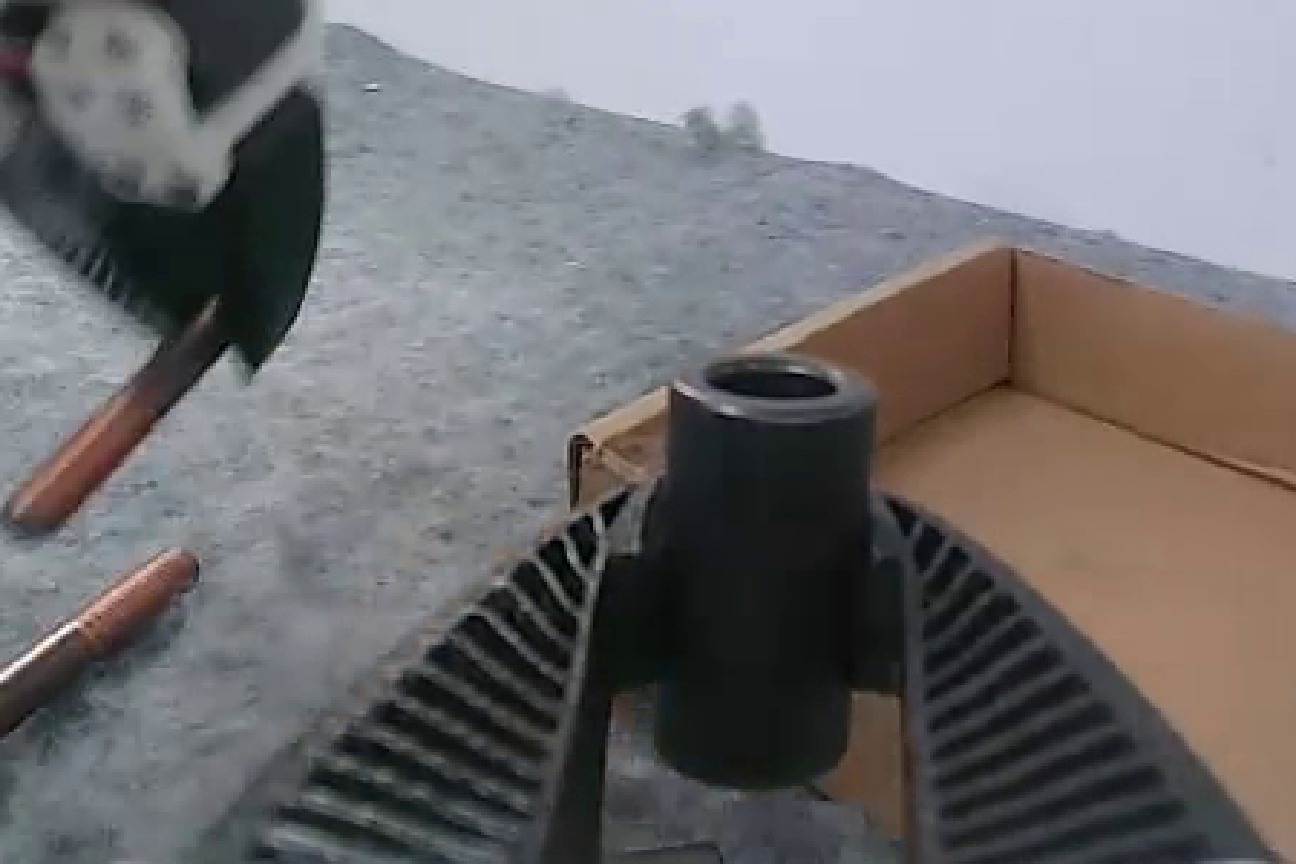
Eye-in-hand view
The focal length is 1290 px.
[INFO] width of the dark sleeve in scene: 1.9 cm
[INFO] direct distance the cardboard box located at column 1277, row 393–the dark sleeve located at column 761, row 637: 22.5 cm
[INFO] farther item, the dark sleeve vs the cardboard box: the cardboard box
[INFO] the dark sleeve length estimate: 3.8 cm
